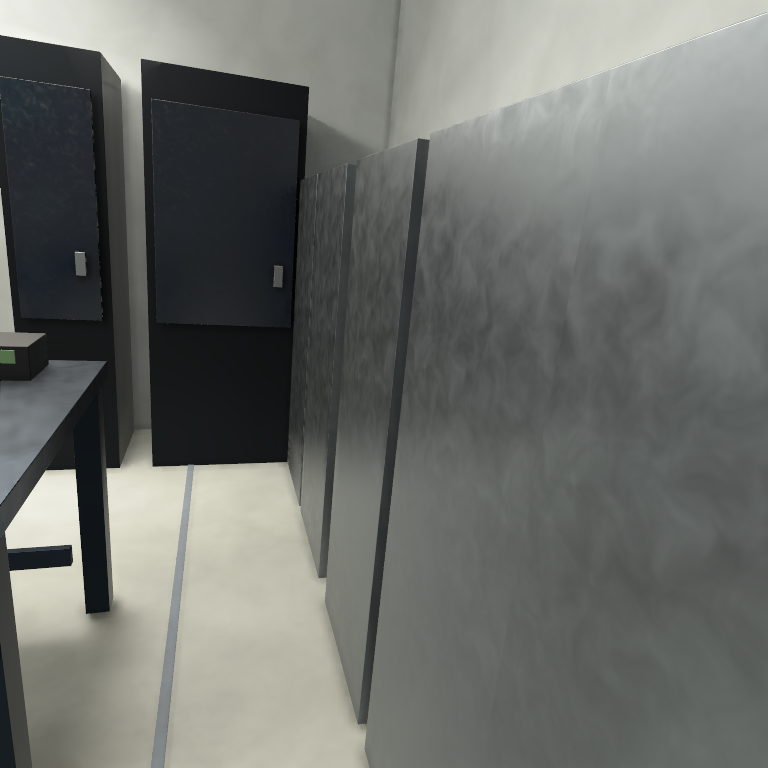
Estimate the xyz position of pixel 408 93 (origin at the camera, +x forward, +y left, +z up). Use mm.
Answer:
(2789, -126, 1491)

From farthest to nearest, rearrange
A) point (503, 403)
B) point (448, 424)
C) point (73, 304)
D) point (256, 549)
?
1. point (73, 304)
2. point (256, 549)
3. point (448, 424)
4. point (503, 403)

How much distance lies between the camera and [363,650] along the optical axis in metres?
1.402

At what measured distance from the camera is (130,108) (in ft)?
8.938

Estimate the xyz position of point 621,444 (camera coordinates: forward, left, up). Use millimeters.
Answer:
(512, -224, -57)

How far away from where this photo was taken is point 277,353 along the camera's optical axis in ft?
9.088

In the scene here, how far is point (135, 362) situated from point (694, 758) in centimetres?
315.8

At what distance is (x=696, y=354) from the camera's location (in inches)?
17.01

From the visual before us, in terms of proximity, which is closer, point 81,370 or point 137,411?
point 81,370

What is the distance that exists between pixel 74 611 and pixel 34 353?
34.92 inches

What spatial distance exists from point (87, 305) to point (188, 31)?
146.7cm

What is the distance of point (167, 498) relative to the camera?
2480 millimetres

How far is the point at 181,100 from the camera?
2331 millimetres

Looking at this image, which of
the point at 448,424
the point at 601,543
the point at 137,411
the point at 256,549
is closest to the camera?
the point at 601,543

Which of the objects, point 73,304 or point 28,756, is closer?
point 28,756

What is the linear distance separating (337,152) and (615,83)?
2770 mm

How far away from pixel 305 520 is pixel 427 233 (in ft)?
5.415

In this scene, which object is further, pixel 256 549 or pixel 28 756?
pixel 256 549

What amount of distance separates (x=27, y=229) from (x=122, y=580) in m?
1.509

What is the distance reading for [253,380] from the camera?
277.7cm

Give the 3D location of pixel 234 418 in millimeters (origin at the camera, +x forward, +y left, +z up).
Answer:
(2808, 772, -178)

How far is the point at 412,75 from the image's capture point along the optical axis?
107.61 inches

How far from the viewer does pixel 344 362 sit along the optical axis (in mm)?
1637
